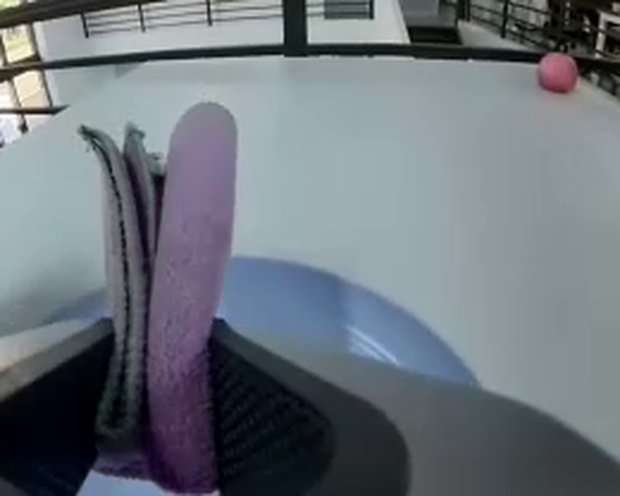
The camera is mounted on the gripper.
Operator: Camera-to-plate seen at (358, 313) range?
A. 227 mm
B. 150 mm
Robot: A
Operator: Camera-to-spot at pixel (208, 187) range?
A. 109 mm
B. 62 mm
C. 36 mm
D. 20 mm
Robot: A
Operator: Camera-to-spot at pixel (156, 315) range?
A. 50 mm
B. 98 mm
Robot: B
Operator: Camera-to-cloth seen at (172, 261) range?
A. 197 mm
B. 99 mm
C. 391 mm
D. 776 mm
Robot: B
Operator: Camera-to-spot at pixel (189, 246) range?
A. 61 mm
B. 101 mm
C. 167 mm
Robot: B
